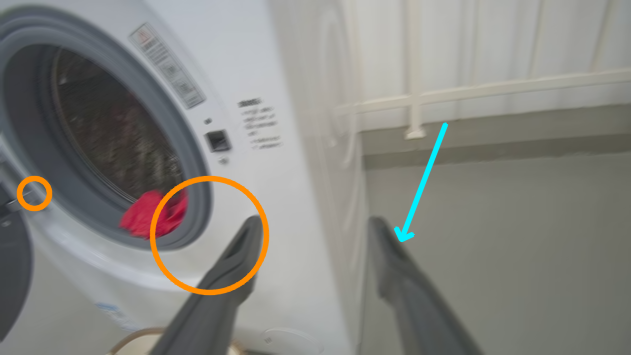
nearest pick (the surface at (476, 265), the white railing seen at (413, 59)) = the surface at (476, 265)
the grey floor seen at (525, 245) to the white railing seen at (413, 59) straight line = 62.2 cm
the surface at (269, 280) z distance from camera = 34.5 cm
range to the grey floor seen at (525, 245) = 60.5 cm
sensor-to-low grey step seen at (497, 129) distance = 93.4 cm
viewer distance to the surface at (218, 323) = 6.2 cm
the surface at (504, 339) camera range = 44.6 cm
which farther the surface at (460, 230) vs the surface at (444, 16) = the surface at (444, 16)
